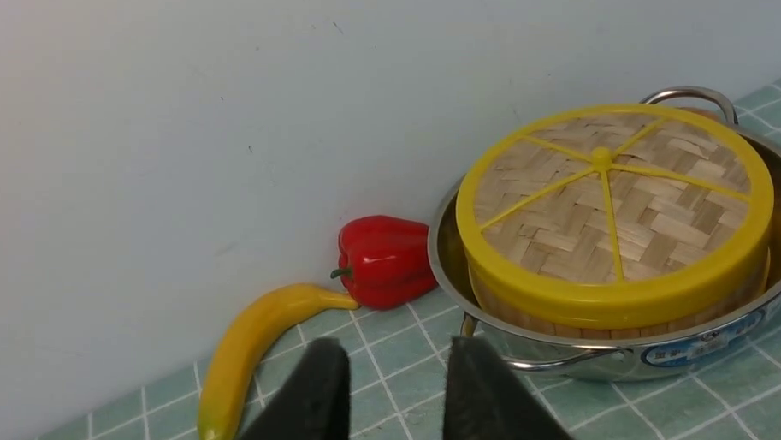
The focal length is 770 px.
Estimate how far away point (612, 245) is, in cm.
50.7
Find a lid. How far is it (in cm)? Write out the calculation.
Position in the image: (614, 203)
Opposite edges: (460, 233), (772, 194)
Span in pixels = sqrt((772 - 460)^2 + (233 - 194)^2) = 314 px
Real span ≈ 21.0 cm
Distance = focal length * real span / span in pixels = 770 * 21.0 / 314 = 51.5 cm
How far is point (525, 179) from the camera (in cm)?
57.1
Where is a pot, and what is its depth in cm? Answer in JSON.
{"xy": [664, 354], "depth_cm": 48.0}
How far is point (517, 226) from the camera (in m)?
0.543
